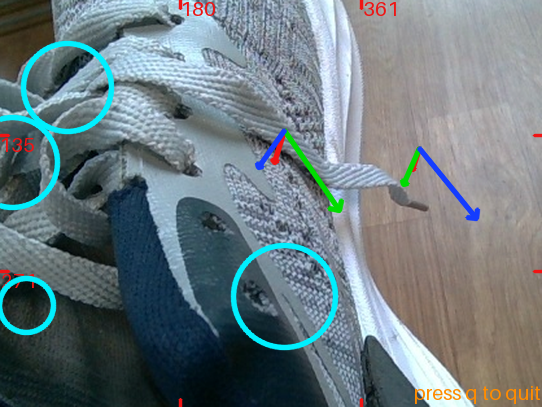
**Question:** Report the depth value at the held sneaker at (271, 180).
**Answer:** 90 millimetres

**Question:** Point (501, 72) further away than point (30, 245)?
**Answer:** Yes

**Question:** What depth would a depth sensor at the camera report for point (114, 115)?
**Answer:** 76 millimetres

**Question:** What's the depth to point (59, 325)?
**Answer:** 78 millimetres

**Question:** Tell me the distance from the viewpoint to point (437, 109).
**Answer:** 645 millimetres

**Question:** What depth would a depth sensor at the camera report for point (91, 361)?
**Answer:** 78 millimetres

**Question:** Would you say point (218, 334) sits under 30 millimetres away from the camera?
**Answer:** No

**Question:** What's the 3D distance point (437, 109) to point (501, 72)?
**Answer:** 92 millimetres

